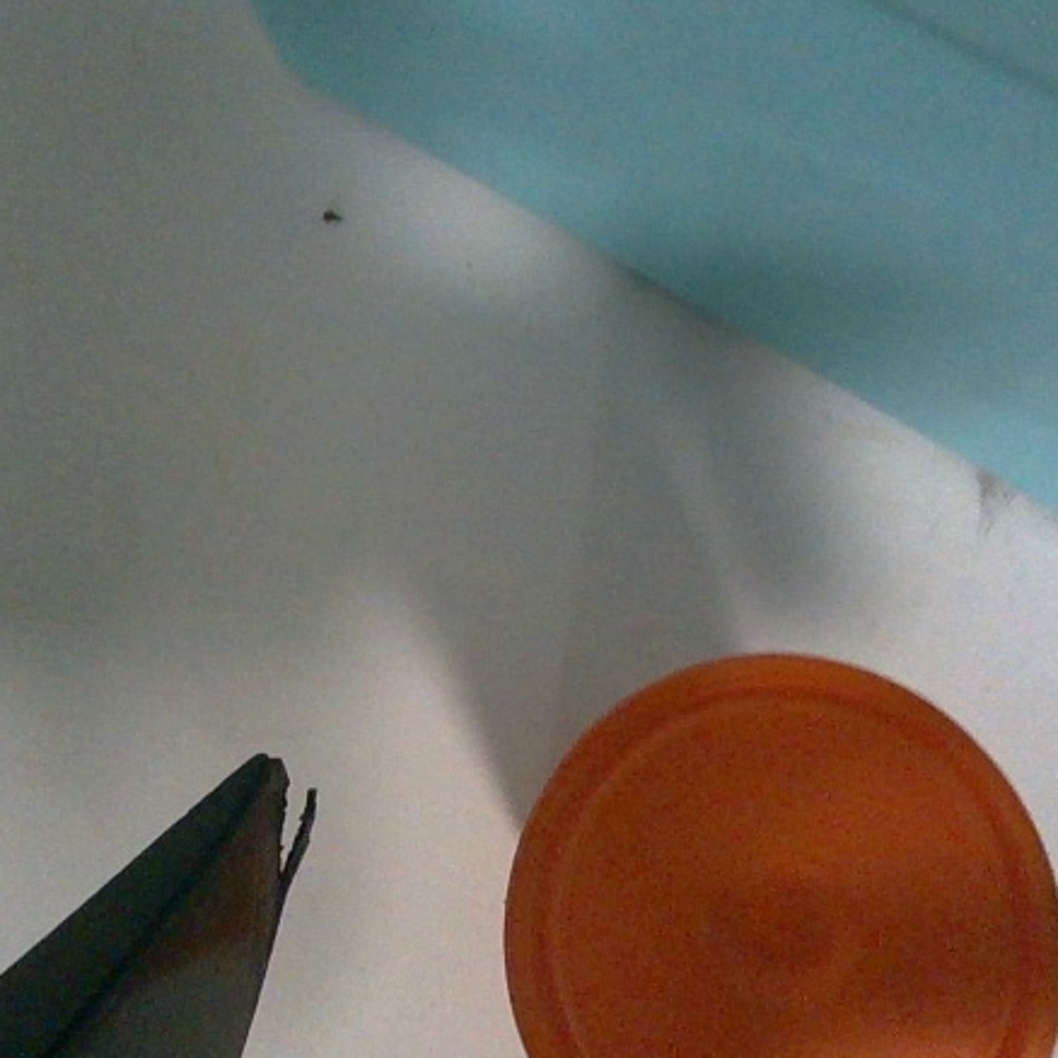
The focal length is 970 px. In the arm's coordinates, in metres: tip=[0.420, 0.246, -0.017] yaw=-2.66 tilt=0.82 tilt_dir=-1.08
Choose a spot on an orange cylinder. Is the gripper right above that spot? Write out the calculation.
Orange cylinder: pixel (786, 887)
Where the gripper would land: (634, 763)
Offset right in the picture ≈ 0.012 m
Offset up in the picture ≈ -0.012 m
Picture right, in the arm's axes = (cos(yaw), sin(yaw)) = (cos(-2.66), sin(-2.66)) = (-0.886, -0.463)
Picture up, in the arm's axes = (-sin(yaw), cos(yaw)) = (0.463, -0.886)
Move = offset right × picture right + offset up × picture up = 0.012 × (-0.886, -0.463) + (-0.012) × (0.463, -0.886) = (-0.016, 0.005) m
Goal = tip + move = (0.420, 0.246) + (-0.016, 0.005) = (0.404, 0.251) m
Length of the move = √((-0.016)² + 0.005²) = 0.017 m
Lined up (within 0.02 m)? 0.017 < 0.02, so yes
